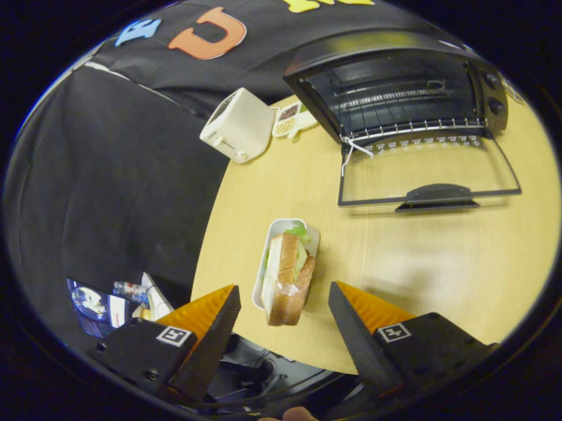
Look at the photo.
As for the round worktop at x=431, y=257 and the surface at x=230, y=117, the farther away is the surface at x=230, y=117.
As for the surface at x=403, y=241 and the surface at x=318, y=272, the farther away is the surface at x=318, y=272.
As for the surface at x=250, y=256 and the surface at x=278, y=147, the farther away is the surface at x=278, y=147.
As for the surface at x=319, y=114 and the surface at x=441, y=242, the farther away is the surface at x=319, y=114.
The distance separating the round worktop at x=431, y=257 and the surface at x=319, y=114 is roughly 28.7 centimetres.
